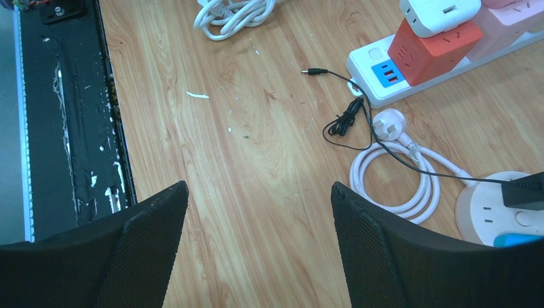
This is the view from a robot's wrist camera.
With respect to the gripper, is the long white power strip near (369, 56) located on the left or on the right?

right

